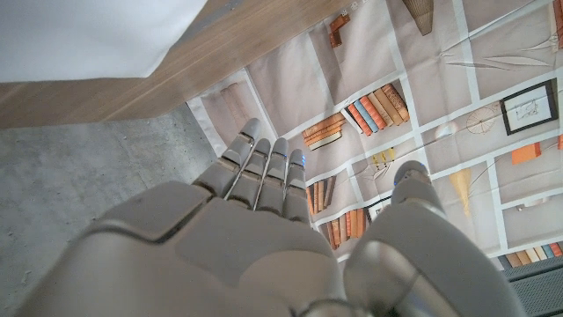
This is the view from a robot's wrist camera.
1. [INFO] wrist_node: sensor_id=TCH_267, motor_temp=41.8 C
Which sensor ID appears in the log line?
The sensor ID in the log line is TCH_267.
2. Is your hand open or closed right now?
My hand is open, with the fingers extended and the thumb apart from them.
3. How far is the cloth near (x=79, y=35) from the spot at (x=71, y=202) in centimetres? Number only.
28.4
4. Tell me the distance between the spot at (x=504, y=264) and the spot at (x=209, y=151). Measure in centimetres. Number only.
105.6
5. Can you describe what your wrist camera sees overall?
My grey robotic hand reaches forward, with a wrinkled backdrop showing shelves of books and ornaments beyond it. At the upper left is a wooden surface with something white on it, and a grey floor is visible below.
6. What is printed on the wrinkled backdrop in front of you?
Shelves with books and ornaments
